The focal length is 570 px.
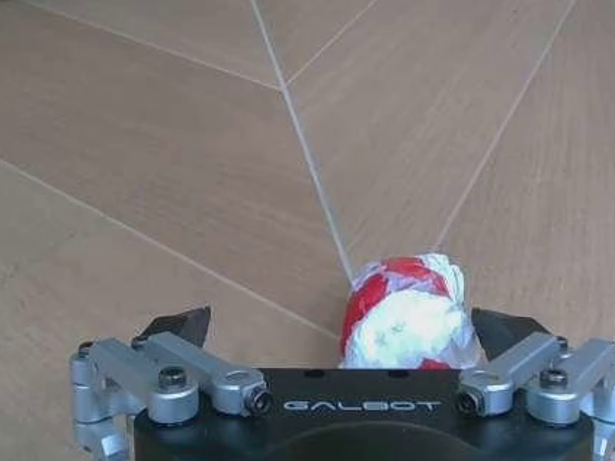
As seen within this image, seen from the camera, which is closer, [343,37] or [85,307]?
[85,307]

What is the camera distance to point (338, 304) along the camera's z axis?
10.73 inches

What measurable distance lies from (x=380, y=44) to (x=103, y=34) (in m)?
0.214

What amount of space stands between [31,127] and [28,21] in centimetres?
14.2

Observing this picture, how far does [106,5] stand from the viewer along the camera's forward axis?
1.517ft

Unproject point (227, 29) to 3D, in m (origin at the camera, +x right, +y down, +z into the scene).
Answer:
(-0.062, -0.156, 0.432)

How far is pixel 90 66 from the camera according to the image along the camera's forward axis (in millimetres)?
407

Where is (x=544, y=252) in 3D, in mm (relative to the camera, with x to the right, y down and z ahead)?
(120, 11, 287)

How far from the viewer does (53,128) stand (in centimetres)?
36.3

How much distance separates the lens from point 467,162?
33.0 cm

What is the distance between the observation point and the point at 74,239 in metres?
0.304

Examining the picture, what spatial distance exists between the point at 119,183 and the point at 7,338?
10.3 cm

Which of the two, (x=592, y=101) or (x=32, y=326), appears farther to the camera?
(x=592, y=101)

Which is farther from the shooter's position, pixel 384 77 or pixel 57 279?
pixel 384 77

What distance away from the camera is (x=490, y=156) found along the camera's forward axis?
0.333 m

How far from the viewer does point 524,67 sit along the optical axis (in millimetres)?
387

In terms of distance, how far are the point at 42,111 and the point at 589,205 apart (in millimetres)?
342

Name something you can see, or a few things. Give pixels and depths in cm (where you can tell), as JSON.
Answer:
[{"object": "crumpled red-and-white scrap", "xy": [406, 313]}, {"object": "wooden floor", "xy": [74, 127], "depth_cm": 36.3}]
